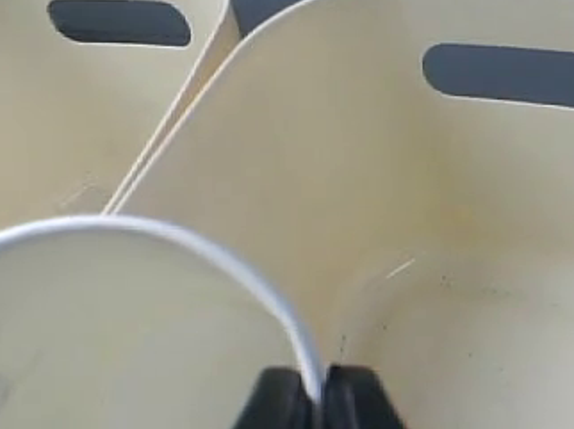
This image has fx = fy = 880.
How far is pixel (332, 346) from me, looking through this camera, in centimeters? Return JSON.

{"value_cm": 37.8}

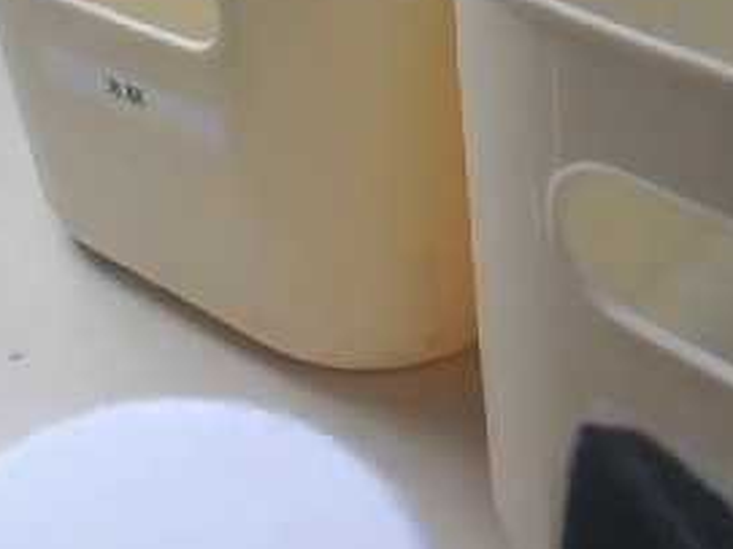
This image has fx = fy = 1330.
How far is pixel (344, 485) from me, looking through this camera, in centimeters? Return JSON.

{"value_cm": 8.9}

